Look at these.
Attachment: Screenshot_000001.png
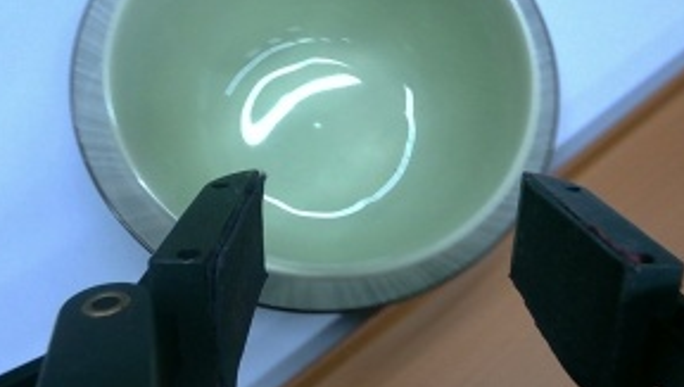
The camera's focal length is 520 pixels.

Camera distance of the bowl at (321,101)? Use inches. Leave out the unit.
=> 8.4
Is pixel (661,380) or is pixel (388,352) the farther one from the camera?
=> pixel (388,352)
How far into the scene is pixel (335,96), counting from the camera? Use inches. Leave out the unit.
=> 8.5
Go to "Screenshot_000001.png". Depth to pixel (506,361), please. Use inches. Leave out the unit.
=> 7.7
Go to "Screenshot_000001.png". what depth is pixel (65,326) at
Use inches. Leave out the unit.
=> 2.5
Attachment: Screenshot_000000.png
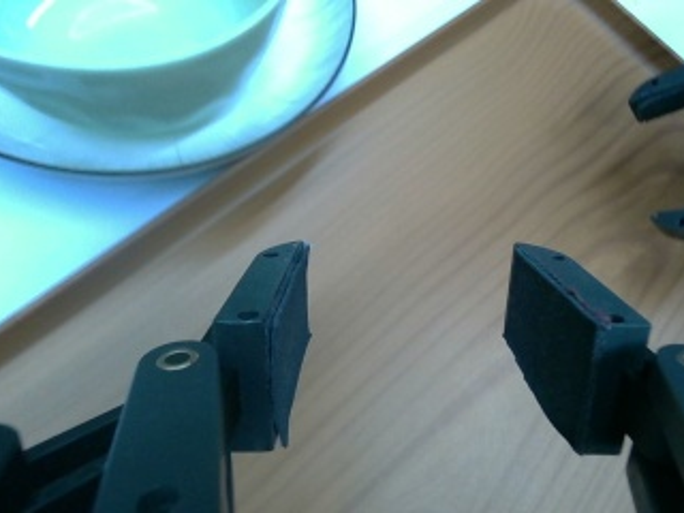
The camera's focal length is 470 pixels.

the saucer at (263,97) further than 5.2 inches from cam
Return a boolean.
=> true
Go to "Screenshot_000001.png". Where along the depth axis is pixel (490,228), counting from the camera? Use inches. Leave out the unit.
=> 7.1
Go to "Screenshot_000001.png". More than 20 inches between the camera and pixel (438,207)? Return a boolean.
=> false
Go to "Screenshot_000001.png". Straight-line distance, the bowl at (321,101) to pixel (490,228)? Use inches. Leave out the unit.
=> 3.4
